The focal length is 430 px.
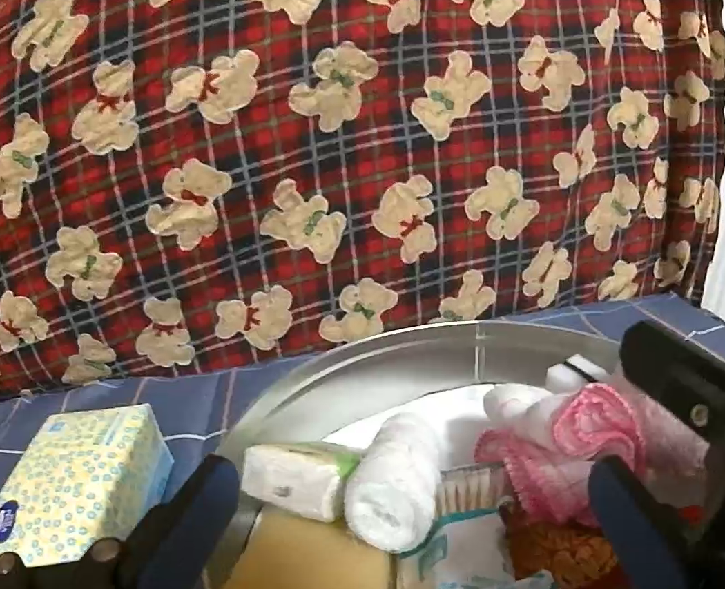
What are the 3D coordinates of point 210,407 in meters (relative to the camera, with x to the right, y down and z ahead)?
(-0.126, 0.090, 0.323)

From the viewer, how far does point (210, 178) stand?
1.047 feet

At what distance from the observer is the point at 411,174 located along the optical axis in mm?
365

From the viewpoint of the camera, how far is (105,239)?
310 millimetres

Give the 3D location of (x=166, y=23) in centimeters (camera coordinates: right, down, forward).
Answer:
(-15.9, -21.5, 25.5)

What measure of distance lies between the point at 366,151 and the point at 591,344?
0.775ft

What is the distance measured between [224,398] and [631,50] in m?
0.556

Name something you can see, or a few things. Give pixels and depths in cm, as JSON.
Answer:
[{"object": "round metal basin", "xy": [355, 361], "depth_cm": 26.2}, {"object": "rolled white towel", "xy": [397, 489], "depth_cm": 13.8}, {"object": "red plaid bear blanket", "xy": [300, 109], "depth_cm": 31.7}, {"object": "tissue pack", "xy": [293, 478], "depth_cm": 16.6}, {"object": "yellow dotted tissue box", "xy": [72, 485], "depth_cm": 16.7}, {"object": "pink knitted cloth", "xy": [569, 447], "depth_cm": 14.5}]

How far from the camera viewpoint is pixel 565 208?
1.296ft

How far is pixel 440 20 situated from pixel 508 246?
0.232 meters

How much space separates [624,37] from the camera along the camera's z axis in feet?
1.134

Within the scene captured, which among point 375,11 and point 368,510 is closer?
point 368,510

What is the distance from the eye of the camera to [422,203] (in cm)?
37.6

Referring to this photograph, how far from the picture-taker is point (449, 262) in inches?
15.83

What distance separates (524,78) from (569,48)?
6.3 cm

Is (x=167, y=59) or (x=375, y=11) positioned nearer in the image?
(x=167, y=59)

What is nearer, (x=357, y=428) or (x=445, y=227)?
(x=357, y=428)

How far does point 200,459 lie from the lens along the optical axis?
0.869 ft
